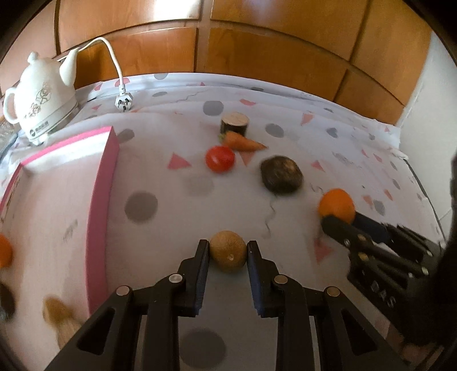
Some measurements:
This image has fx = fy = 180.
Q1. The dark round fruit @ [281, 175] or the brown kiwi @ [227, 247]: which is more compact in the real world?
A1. the brown kiwi

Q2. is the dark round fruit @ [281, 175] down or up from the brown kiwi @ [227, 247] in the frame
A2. up

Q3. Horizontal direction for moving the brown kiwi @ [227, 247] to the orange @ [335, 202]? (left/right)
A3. right

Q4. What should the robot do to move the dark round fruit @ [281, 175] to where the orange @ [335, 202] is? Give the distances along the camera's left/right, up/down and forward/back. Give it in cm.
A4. right 4.7 cm, down 2.6 cm, back 2.4 cm

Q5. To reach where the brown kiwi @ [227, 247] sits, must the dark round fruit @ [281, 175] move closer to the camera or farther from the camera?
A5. closer

